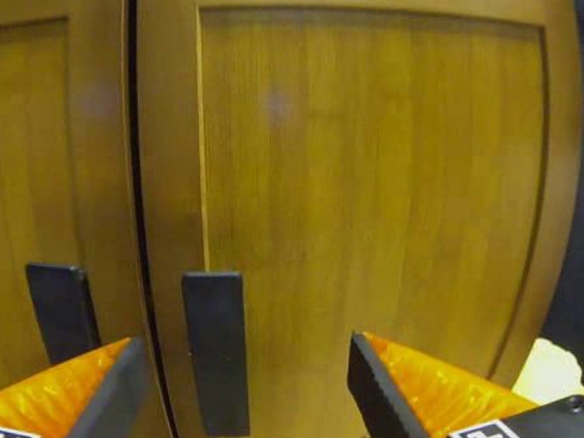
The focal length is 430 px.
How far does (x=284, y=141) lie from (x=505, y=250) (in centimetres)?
16.6

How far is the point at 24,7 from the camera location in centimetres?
16.3

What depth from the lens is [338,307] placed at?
9.74 inches

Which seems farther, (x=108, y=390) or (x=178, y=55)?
(x=178, y=55)

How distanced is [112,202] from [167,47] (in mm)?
96

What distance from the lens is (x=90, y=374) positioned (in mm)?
119

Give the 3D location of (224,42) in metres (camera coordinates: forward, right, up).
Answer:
(0.185, -0.032, 0.098)

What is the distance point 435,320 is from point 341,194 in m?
0.123

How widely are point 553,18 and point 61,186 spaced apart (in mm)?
318

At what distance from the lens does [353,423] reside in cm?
29.8

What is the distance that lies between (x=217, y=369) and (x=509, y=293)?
19.9 cm

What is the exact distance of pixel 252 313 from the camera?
0.793 feet

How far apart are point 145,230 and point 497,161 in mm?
208

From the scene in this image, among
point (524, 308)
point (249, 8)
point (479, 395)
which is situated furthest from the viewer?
point (524, 308)

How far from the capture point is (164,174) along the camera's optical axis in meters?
0.204

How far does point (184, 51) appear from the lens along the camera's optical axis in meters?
0.184

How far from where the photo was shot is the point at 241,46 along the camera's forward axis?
7.35 inches

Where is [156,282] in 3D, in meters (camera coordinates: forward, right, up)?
(0.224, -0.075, -0.042)

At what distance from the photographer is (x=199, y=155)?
20.2cm

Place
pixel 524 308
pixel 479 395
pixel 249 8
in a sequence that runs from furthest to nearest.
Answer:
pixel 524 308 → pixel 249 8 → pixel 479 395

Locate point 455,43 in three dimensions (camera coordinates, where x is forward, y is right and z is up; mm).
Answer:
(199, 94, 105)

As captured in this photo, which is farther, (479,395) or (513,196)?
(513,196)
